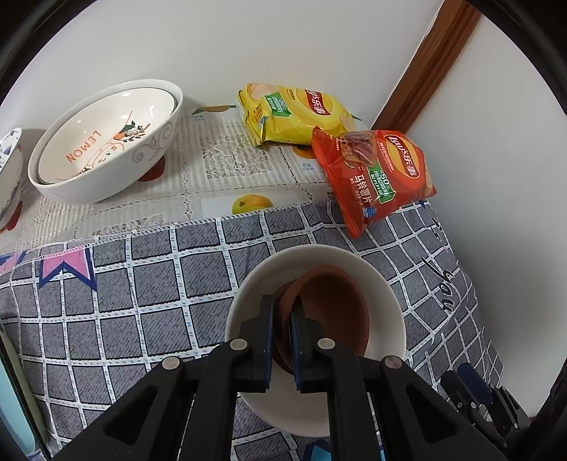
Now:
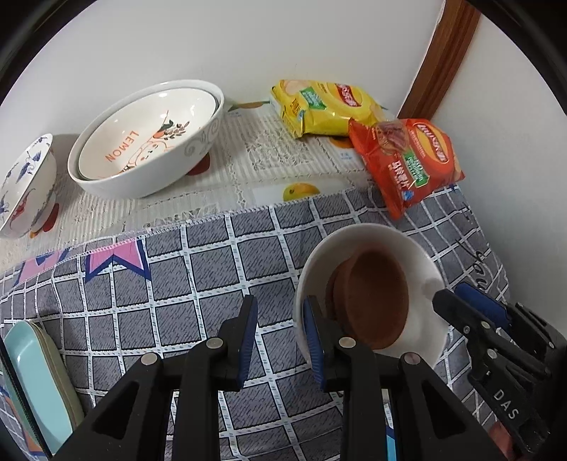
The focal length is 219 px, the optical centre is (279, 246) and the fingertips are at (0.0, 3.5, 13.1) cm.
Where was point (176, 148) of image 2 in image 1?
[125, 153]
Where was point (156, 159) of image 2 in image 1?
[107, 163]
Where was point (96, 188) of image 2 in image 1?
[51, 192]
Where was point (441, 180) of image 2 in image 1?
[409, 195]
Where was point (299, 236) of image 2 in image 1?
[246, 252]
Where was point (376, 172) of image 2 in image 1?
[336, 185]
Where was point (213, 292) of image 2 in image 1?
[154, 307]
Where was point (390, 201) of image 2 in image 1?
[349, 217]
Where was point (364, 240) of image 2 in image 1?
[313, 261]
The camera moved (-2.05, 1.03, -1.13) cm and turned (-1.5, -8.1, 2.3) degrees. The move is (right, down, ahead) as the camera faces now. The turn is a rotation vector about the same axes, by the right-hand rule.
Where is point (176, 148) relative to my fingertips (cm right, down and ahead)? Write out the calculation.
Match in image 1: (125, 153)
Lens distortion: too large to triangulate
Depth ≈ 15.0 cm
Right of the camera ≈ -8.4 cm
Down from the camera ≈ -8.0 cm
Offset = (right, down, depth) − fingertips = (-8.4, -8.0, 15.0) − (0.0, 3.5, 13.1) = (-8.4, -11.5, 1.9) cm
Would closing now pinch that exact spot? no
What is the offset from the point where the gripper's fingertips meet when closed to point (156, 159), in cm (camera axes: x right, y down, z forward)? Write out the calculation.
Match in image 1: (107, 163)
Lens distortion: too large to triangulate
Depth ≈ 14.3 cm
Right of the camera ≈ -9.8 cm
Down from the camera ≈ -7.0 cm
Offset = (right, down, depth) − fingertips = (-9.8, -7.0, 14.3) − (0.0, 3.5, 13.1) = (-9.8, -10.5, 1.2) cm
Would closing now pinch that exact spot? no
